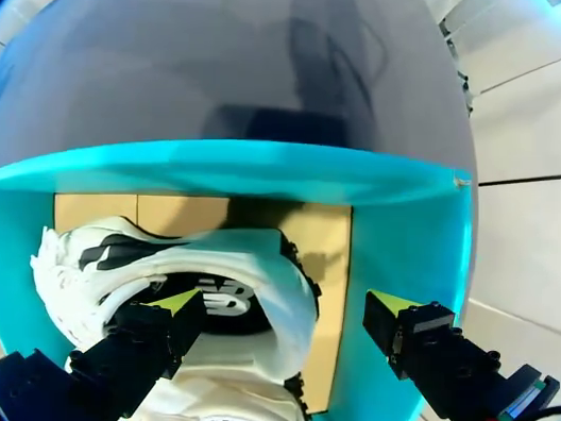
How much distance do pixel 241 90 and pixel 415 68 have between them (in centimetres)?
25.2

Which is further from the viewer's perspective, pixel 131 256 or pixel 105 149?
pixel 131 256

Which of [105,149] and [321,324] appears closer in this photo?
[105,149]

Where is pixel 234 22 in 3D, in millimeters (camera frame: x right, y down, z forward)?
(-60, -235, 205)

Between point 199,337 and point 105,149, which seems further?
point 199,337

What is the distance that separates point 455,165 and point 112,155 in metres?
0.355

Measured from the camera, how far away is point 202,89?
20.3 cm

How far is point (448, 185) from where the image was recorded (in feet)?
0.261

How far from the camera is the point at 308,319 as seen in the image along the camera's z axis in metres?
0.105

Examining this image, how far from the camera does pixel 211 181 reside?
10.9 cm

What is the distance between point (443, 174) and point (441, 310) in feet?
0.187

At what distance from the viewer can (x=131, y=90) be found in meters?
0.192

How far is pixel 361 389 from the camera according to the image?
0.150 meters

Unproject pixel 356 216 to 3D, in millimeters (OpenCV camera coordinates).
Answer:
(72, 6, 204)

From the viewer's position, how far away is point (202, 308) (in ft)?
0.344

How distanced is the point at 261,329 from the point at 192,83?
24.3cm

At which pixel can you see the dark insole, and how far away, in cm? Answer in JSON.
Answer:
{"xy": [230, 315], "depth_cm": 15.5}

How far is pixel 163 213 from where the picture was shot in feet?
0.633
